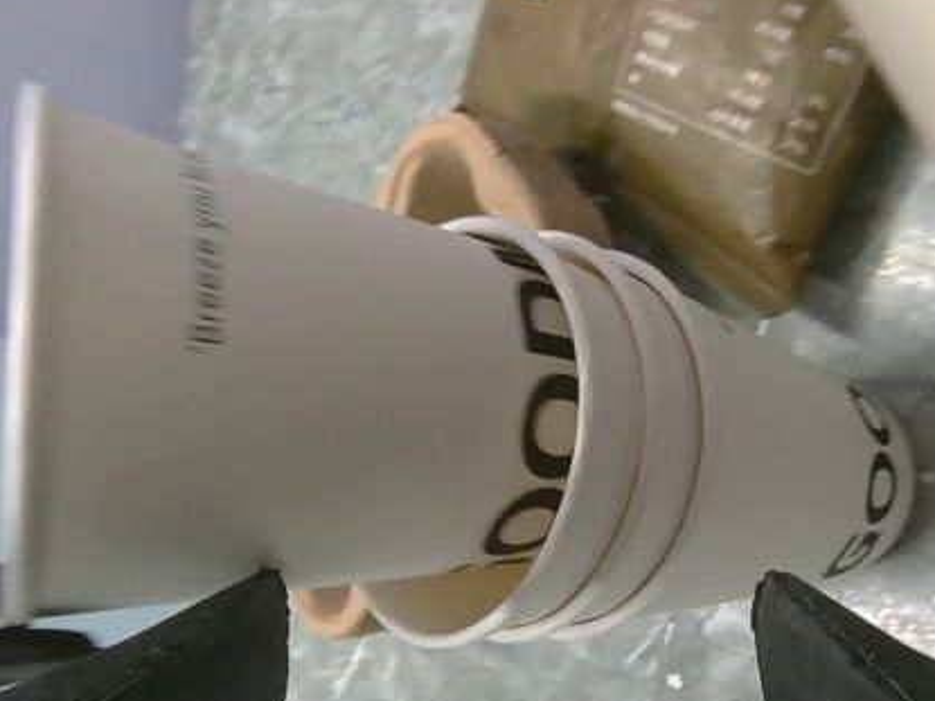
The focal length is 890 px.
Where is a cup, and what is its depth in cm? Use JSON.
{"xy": [264, 370], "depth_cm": 12.1}
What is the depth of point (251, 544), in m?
0.130
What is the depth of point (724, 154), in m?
0.259
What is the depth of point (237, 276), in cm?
12.0
